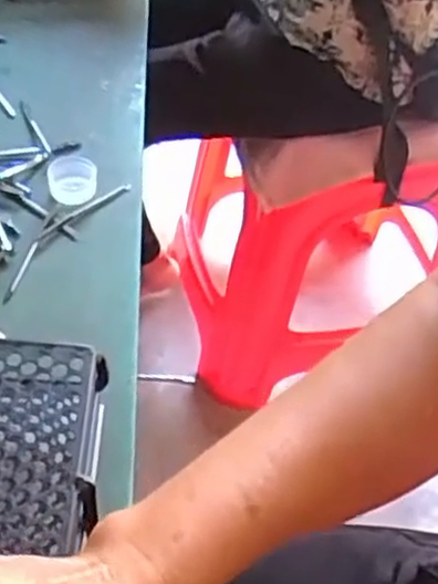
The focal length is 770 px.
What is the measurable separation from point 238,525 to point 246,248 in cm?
79.1

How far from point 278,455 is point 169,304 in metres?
1.022

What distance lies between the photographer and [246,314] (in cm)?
115.1

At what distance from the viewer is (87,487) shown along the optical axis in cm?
38.0

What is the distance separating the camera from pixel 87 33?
82.7 centimetres

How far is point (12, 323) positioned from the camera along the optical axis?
1.783 feet

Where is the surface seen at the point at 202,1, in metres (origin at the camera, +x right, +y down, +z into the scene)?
(-0.025, -0.411, 1.101)

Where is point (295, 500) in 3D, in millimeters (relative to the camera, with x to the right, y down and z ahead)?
(32, 87, 327)

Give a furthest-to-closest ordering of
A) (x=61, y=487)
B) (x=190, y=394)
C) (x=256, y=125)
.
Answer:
(x=190, y=394) → (x=256, y=125) → (x=61, y=487)

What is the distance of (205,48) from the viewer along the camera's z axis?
926 mm

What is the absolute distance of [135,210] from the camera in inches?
26.07

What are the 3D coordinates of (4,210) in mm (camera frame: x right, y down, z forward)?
(-177, -67, 624)

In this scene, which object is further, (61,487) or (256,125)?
(256,125)

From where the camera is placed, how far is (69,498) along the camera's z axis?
377 millimetres

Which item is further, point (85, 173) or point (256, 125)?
point (256, 125)

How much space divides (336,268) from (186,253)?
0.345 m

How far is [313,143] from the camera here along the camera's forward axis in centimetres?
95.1

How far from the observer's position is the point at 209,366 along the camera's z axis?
4.061 feet

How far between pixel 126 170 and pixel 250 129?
295 mm

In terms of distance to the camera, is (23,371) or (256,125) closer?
(23,371)

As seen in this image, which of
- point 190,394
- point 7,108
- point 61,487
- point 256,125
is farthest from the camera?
point 190,394

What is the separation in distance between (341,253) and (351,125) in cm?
60.9

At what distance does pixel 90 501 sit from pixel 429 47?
0.711 metres
